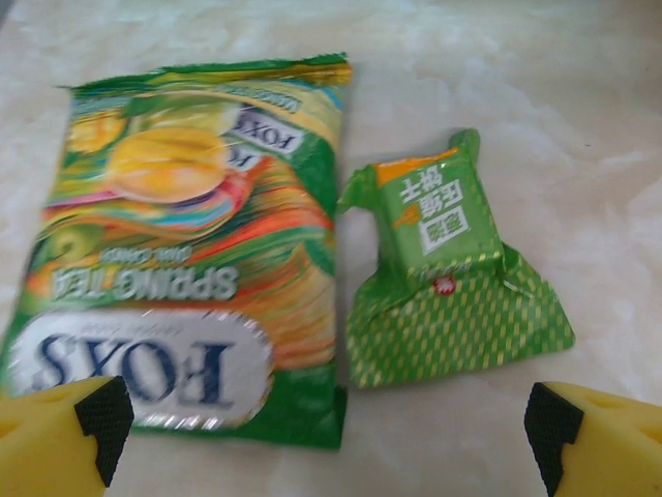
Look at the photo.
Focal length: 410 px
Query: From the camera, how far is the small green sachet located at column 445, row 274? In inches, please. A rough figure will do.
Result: 5 in
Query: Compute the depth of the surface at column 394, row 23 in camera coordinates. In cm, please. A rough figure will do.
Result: 19 cm
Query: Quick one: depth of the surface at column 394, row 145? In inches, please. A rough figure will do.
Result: 7 in
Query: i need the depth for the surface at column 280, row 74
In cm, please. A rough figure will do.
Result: 16 cm
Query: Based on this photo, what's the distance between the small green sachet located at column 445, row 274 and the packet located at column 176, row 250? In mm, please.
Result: 90 mm
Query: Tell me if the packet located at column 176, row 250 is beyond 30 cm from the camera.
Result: no
